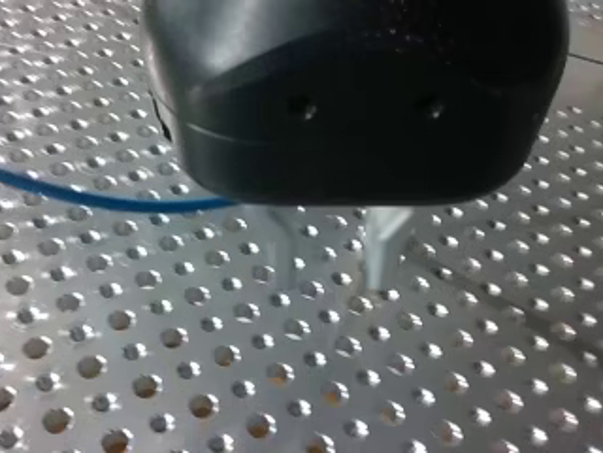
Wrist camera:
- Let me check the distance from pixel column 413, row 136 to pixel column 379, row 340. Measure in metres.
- approximately 0.142 metres
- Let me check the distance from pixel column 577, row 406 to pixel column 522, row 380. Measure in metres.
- approximately 0.020 metres
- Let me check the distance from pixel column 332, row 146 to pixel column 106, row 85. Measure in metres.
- approximately 0.240 metres
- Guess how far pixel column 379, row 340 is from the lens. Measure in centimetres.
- approximately 21.2 centimetres
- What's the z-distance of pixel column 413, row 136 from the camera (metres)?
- approximately 0.082 metres
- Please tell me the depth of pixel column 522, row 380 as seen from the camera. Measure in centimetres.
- approximately 21.0 centimetres
